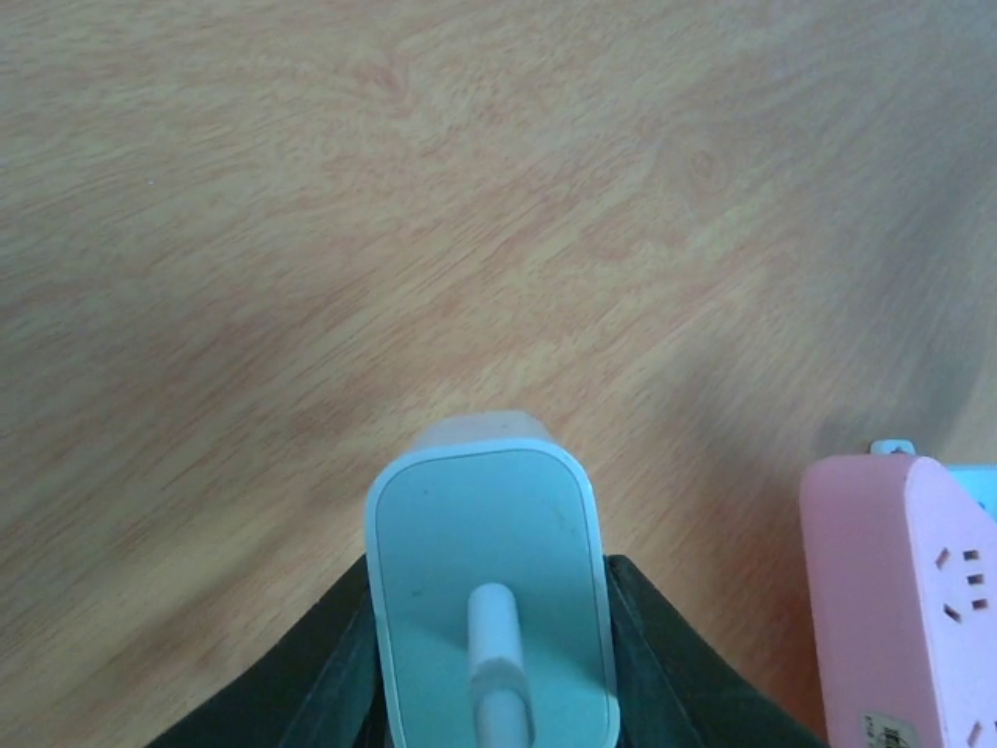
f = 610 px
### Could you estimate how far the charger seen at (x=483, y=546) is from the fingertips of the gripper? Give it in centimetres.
2.6 centimetres.

